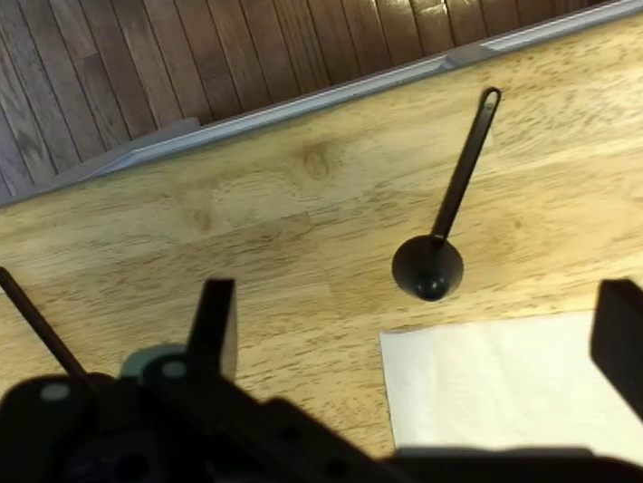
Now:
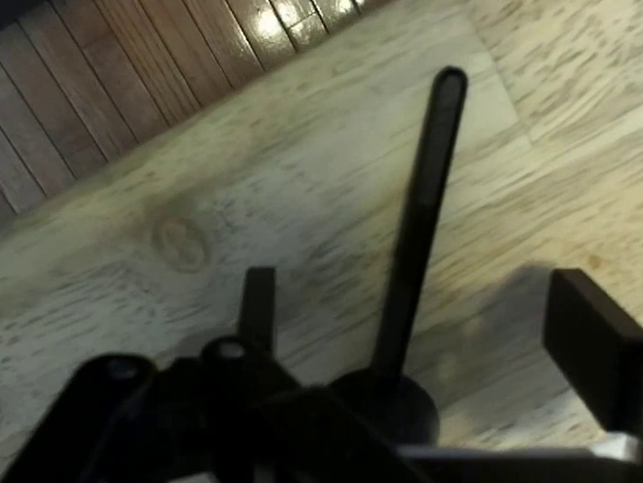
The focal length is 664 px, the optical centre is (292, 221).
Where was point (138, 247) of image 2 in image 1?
[295, 162]
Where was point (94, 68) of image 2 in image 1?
[245, 11]
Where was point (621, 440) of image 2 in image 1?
[512, 321]
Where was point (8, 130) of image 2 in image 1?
[164, 47]
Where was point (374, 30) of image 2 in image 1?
[433, 84]
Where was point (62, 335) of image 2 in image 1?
[249, 194]
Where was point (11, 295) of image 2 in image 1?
[231, 170]
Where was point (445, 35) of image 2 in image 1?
[467, 95]
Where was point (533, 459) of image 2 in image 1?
on the gripper
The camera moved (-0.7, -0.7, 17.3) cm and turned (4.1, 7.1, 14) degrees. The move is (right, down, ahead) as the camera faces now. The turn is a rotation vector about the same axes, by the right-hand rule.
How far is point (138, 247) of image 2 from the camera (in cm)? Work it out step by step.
In image 1: (295, 162)
Lens distortion: small
With the camera's turn undone = (295, 162) rotated by (-4.1, -7.1, -14) degrees = (205, 220)
Parallax in x = 205 − 138 = 67 px
Pixels from centre = 205 − 292 = -87 px
Depth = (focal length × move right − pixels from centre × move ahead) ÷ parallax = (664 × (-0.7) − (-87) × 17.3) ÷ 67 = (-464.8 − (-1505.1)) ÷ 67 = 1040.3 ÷ 67 = 15.5 cm
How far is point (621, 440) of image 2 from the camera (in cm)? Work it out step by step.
In image 1: (512, 321)
Lens distortion: small
With the camera's turn undone = (512, 321) rotated by (-4.1, -7.1, -14) degrees = (449, 320)
Parallax in x = 449 − 621 = -172 px
Pixels from centre = 449 − 292 = 157 px
Depth = (focal length × move right − pixels from centre × move ahead) ÷ parallax = (664 × (-0.7) − 157 × 17.3) ÷ (-172) = (-464.8 − 2716.1) ÷ (-172) = -3180.9 ÷ (-172) = 18.5 cm
